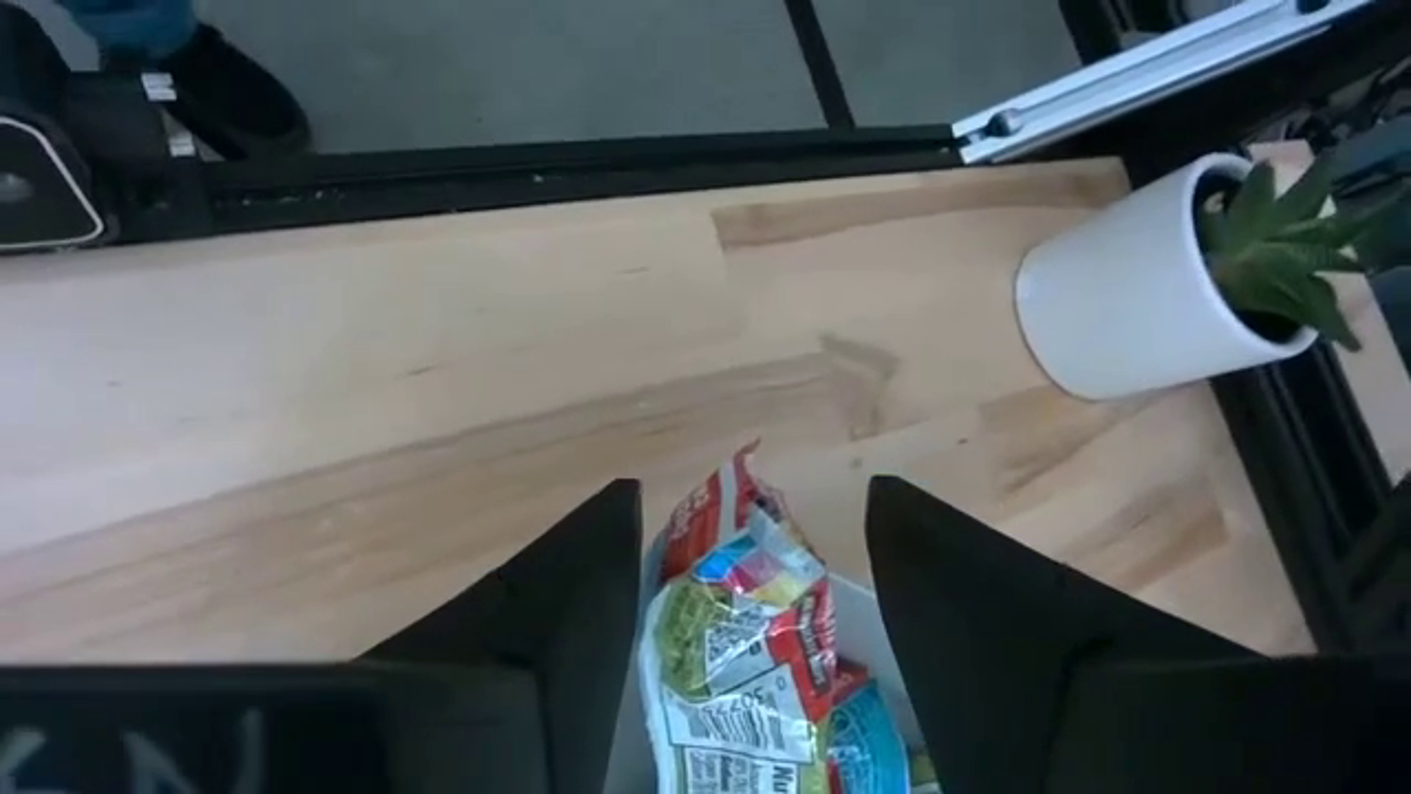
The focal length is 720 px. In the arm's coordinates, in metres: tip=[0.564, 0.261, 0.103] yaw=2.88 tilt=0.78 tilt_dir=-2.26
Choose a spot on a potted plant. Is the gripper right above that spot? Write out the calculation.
Potted plant: at (1173, 294)
Spot straight below the gripper: (771, 516)
Offset right in the picture ≈ 0.175 m
Offset up in the picture ≈ 0.091 m
Picture right, in the arm's axes = (cos(yaw), sin(yaw)) = (cos(2.88), sin(2.88)) = (-0.966, 0.259)
Picture up, in the arm's axes = (-sin(yaw), cos(yaw)) = (-0.259, -0.966)
Move = offset right × picture right + offset up × picture up = 0.175 × (-0.966, 0.259) + 0.091 × (-0.259, -0.966) = (-0.193, -0.043) m
Goal = tip + move = (0.564, 0.261) + (-0.193, -0.043) = (0.371, 0.218) m
Distance to move = √((-0.193)² + (-0.043)²) = 0.198 m
Lined up (within 0.02 m)? 0.198 ≥ 0.02, so no
